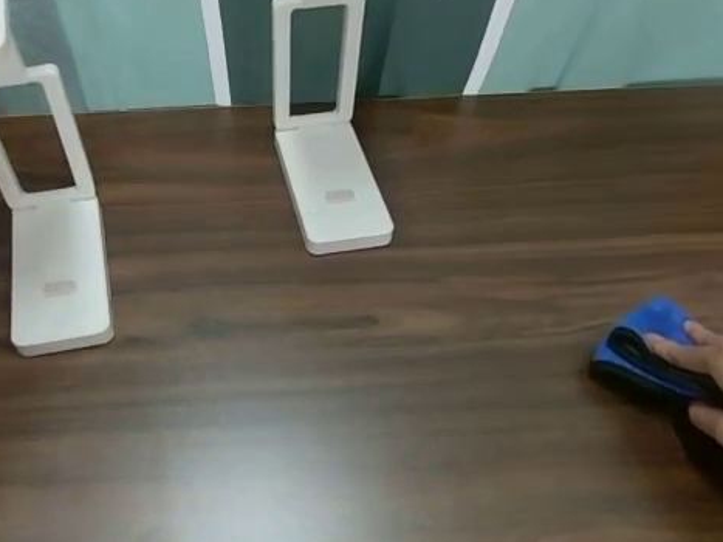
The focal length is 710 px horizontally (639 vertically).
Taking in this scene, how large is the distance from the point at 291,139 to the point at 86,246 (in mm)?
212

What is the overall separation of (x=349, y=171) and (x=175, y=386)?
24.8cm

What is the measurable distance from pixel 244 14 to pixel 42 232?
268 millimetres

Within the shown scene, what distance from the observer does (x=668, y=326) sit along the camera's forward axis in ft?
1.824

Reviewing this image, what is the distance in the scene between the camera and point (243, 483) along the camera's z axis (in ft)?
1.572

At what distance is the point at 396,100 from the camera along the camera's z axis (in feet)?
2.347

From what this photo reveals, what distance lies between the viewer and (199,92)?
0.666 m

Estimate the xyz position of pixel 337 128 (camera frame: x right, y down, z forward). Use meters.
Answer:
(-0.020, -0.143, 0.640)

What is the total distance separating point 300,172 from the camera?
61.4 centimetres

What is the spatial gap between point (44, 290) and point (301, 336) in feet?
0.652

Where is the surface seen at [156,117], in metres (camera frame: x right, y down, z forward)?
(-0.204, -0.169, 0.681)

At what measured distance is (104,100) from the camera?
65.0 centimetres

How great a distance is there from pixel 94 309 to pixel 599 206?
435mm

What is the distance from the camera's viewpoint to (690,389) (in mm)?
503

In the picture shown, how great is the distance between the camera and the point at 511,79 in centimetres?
71.8

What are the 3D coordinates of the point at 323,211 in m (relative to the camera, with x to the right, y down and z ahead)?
(-0.031, -0.054, 0.592)

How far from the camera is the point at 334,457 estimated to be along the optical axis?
0.497 m
